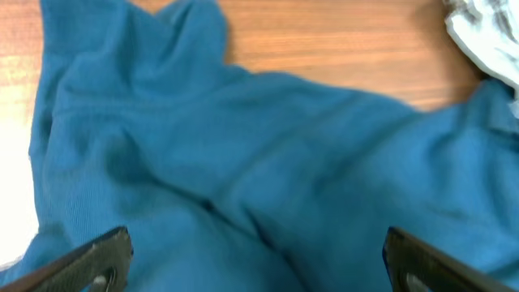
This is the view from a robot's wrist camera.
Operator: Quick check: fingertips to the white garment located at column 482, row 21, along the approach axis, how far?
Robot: 0.276m
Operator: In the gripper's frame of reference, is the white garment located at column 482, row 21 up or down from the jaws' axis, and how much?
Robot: 0.069m up
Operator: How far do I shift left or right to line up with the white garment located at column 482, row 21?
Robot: 0.266m right
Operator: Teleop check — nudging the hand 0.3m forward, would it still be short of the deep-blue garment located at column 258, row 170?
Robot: no
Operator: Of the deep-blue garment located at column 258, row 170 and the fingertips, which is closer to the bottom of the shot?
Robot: the fingertips
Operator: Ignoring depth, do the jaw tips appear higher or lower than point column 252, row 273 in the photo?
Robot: higher
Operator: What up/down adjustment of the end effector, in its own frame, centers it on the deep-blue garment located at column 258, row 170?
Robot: 0.056m down
